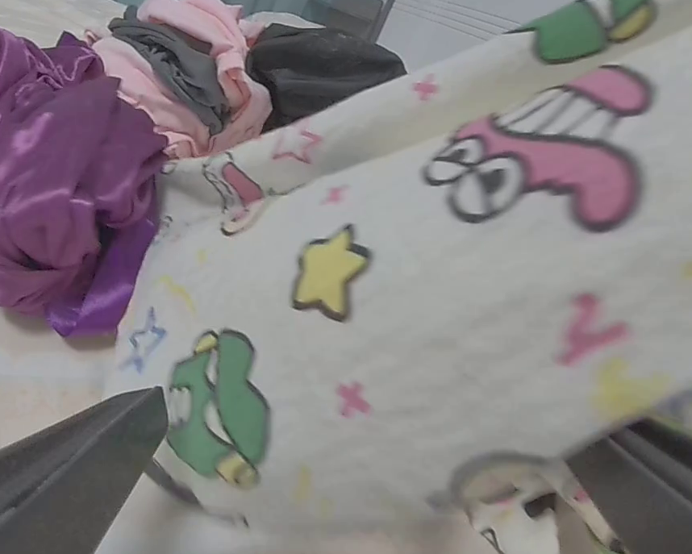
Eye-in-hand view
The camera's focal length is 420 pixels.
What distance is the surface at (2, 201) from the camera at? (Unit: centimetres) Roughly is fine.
15
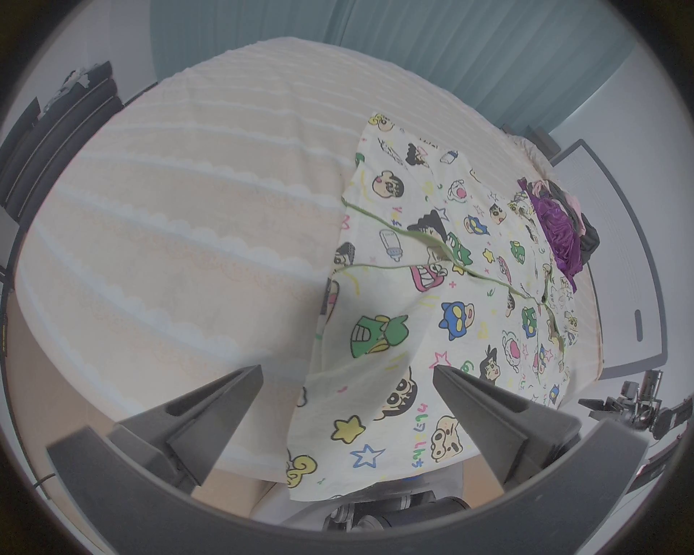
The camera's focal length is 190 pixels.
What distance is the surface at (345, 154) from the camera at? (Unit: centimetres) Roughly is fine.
21
